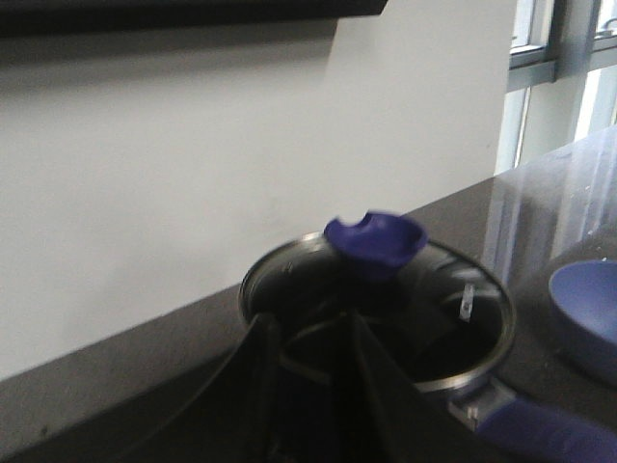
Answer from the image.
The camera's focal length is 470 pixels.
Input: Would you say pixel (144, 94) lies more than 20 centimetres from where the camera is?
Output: yes
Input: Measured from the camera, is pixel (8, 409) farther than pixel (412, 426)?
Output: yes
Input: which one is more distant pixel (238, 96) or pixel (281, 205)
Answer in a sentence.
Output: Of the pair pixel (238, 96) and pixel (281, 205), the one farther out is pixel (281, 205).
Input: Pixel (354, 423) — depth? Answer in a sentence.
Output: The camera is separated from pixel (354, 423) by 7.5 centimetres.
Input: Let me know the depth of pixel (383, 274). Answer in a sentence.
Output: The estimated depth of pixel (383, 274) from the camera is 27.2 centimetres.
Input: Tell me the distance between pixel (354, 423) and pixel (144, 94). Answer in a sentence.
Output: Measured in 3D, the distance from pixel (354, 423) to pixel (144, 94) is 40.0 centimetres.
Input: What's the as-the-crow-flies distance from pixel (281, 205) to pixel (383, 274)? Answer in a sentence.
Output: The distance from pixel (281, 205) to pixel (383, 274) is 30.5 centimetres.
